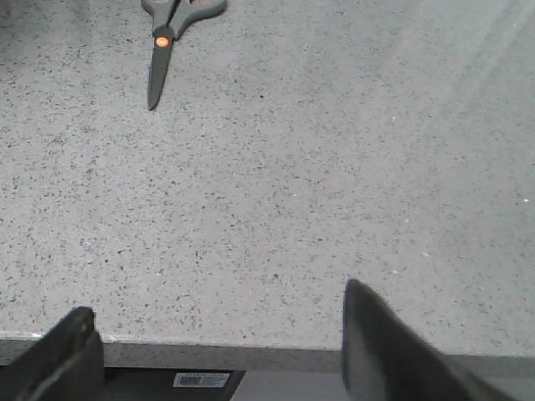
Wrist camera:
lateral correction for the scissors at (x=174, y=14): Left
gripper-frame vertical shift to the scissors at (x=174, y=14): Up: 0.070 m
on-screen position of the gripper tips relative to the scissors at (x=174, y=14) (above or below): Below
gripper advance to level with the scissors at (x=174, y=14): 0.396 m
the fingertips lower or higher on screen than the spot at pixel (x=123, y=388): Higher
